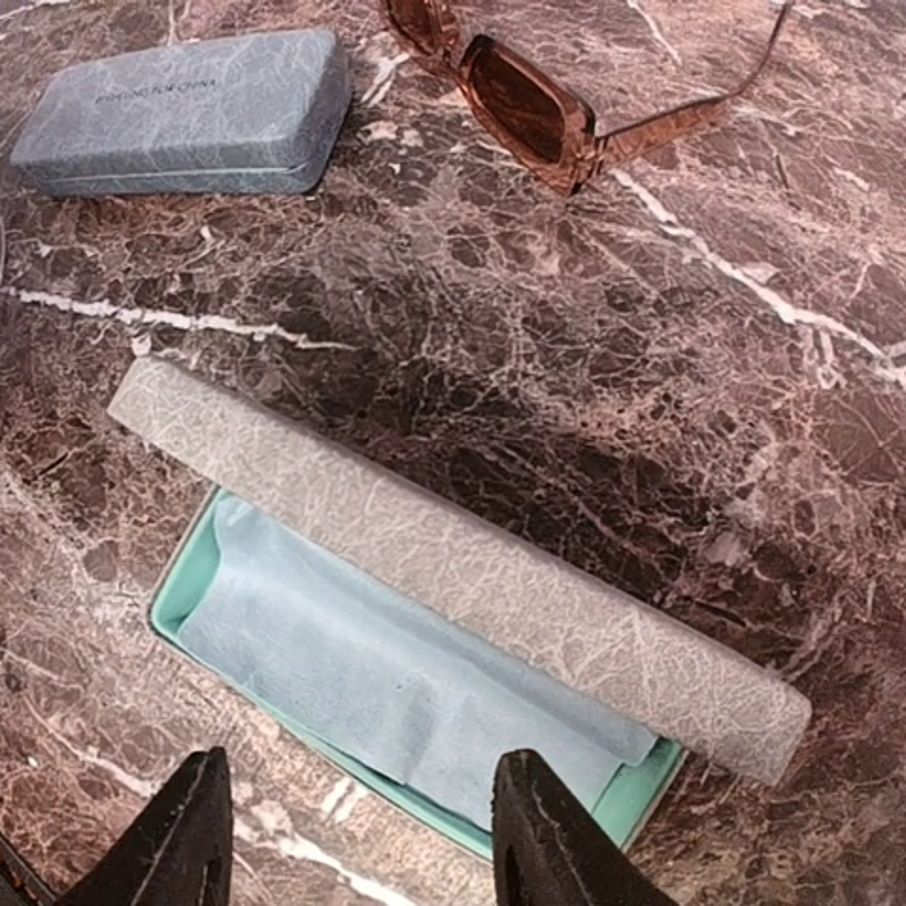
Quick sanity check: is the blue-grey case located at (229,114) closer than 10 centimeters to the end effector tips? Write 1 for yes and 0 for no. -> 0
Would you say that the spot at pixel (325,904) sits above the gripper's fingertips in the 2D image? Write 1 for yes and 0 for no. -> 0.
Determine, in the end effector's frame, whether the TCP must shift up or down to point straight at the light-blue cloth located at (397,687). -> Move the gripper down.
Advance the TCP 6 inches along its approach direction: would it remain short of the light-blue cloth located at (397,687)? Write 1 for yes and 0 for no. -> 0
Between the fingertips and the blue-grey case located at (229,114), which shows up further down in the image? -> The fingertips are further down in the image.
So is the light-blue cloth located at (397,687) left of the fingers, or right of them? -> Going by the photo, right.
